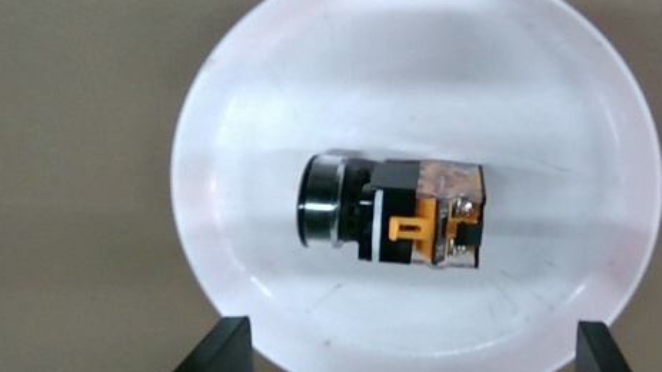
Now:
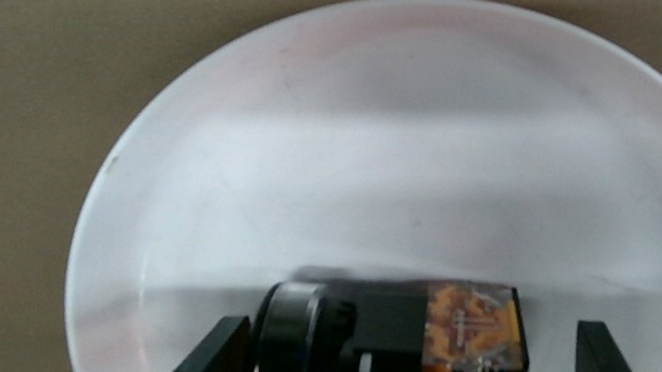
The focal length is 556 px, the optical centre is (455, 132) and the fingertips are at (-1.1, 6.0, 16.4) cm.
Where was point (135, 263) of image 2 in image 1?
[215, 143]
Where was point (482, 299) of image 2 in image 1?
[457, 171]
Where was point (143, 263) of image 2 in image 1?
[221, 144]
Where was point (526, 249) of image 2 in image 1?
[489, 138]
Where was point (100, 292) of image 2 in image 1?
[193, 159]
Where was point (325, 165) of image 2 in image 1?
[350, 75]
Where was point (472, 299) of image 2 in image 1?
[451, 170]
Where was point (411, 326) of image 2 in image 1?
[408, 179]
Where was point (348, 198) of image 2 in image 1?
[365, 99]
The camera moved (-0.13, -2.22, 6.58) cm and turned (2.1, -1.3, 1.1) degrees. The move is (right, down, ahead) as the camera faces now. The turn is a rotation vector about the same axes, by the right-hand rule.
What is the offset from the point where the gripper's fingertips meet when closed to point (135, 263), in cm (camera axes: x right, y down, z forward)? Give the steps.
Match in image 1: (215, 143)
Lens distortion: small
Corrected for the turn = (215, 143) rotated by (-2.1, 1.3, -1.1) degrees = (230, 168)
Disparity in x = 230 - 135 = 95 px
Pixels from centre = 230 - 455 = -225 px
Depth = (focal length * move right - pixels from centre * move ahead) / disparity = (556 * (-0.13) - (-225) * 6.58) / 95 = (-72.28 - (-1480.5)) / 95 = 1408.22 / 95 = 14.8 cm
Right of the camera = (x - centre x) * depth / focal length = (135 - 455) * 14.8 / 556 = -8.5 cm
Down from the camera = (y - centre y) * depth / focal length = (263 - 132) * 14.8 / 556 = 3.5 cm
Offset = (right, down, depth) - fingertips = (-8.5, 3.5, 14.8) - (-1.1, 6.0, 16.4) = (-7.4, -2.5, -1.6) cm
Between the fingers? no
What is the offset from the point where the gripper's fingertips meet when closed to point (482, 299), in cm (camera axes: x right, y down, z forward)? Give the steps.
Match in image 1: (457, 171)
Lens distortion: small
Corrected for the turn = (457, 171) rotated by (-2.1, 1.3, -1.1) degrees = (471, 191)
Disparity in y = 191 - 299 = -108 px
Pixels from centre = 191 - 132 = 59 px
Depth = (focal length * move down - pixels from centre * move ahead) / disparity = (556 * (-2.22) - 59 * 6.58) / (-108) = (-1234.32 - 388.22) / (-108) = -1622.54 / (-108) = 15.0 cm
Right of the camera = (x - centre x) * depth / focal length = (482 - 455) * 15.0 / 556 = 0.7 cm
Down from the camera = (y - centre y) * depth / focal length = (299 - 132) * 15.0 / 556 = 4.5 cm
Offset = (right, down, depth) - fingertips = (0.7, 4.5, 15.0) - (-1.1, 6.0, 16.4) = (1.8, -1.5, -1.4) cm
Between the fingers? maybe
